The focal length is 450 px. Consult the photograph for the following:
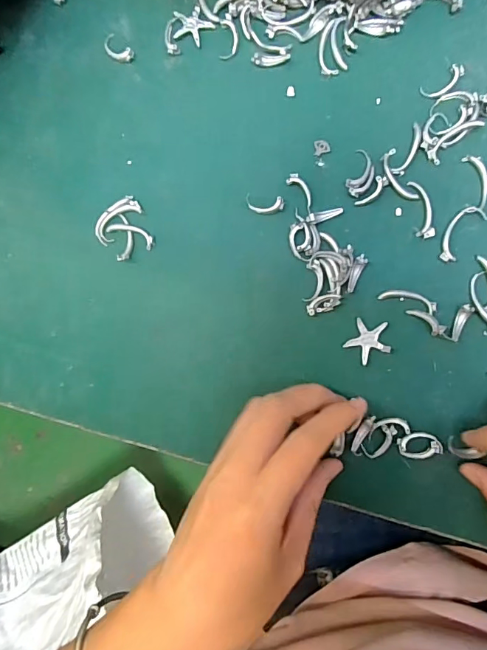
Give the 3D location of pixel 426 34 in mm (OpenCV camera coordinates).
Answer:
(100, -158, 237)

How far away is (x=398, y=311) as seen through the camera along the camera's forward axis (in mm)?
241

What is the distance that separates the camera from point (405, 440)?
237 mm

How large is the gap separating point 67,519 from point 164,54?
0.84 m

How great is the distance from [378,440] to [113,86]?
0.26 m

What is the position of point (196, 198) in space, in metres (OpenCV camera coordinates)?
(-0.027, -0.074, 0.259)

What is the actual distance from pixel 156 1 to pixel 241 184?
0.403ft

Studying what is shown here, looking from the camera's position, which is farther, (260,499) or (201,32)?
(201,32)

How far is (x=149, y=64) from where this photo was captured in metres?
0.26

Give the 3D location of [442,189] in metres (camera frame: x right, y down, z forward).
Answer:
(0.107, -0.073, 0.237)

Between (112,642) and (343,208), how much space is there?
0.848 feet

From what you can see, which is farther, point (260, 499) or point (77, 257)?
point (77, 257)

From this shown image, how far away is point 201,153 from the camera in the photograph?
0.26 metres

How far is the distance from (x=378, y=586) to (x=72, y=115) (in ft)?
1.22

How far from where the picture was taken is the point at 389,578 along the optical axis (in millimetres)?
313

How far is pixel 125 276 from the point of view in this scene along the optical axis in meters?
0.27

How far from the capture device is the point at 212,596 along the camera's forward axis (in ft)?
0.64

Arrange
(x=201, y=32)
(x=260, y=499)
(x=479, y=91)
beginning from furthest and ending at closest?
(x=201, y=32) > (x=479, y=91) > (x=260, y=499)

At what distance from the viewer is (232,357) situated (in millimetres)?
258

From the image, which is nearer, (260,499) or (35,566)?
(260,499)

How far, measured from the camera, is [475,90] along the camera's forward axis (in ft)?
0.76

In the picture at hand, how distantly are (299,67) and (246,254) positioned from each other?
10.9cm

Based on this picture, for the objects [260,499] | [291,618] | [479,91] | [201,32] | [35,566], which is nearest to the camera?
[260,499]
